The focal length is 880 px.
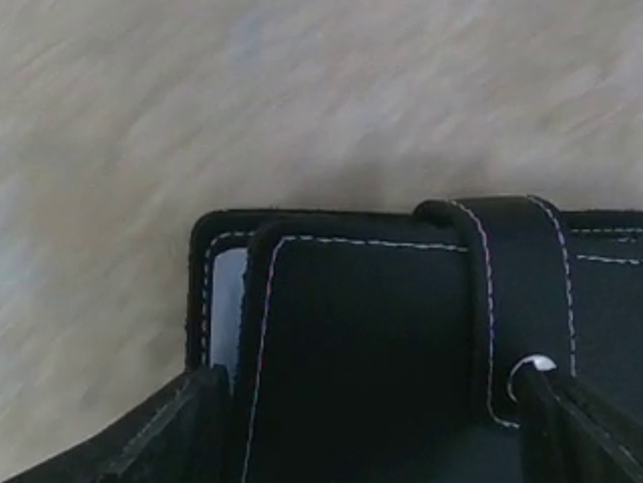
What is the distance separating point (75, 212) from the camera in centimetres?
15.4

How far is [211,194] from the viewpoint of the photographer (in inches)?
6.33

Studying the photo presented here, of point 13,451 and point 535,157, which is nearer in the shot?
point 13,451

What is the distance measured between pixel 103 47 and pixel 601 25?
0.102m

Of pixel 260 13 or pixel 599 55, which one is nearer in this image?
pixel 260 13

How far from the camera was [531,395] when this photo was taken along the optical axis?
0.141 metres

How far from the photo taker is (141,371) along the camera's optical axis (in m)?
0.164

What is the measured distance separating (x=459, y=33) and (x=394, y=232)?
0.049 metres

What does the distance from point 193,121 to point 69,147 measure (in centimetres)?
2.2

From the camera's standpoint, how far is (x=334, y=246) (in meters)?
0.142

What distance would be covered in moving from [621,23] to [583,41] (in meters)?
0.010

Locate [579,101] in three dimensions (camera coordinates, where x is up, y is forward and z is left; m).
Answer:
(0.030, 0.182, -0.055)

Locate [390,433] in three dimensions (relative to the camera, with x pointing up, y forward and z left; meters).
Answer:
(-0.033, 0.151, -0.012)

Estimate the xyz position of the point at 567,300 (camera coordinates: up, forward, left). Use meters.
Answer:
(-0.011, 0.155, -0.045)

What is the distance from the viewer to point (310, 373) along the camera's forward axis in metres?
0.144

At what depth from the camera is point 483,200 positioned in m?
0.158

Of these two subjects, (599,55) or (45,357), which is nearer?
(45,357)

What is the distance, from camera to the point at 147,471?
0.100 m

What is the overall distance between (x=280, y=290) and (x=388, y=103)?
0.159 ft

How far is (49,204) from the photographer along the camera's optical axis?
0.152 metres

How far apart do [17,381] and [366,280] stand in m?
0.064
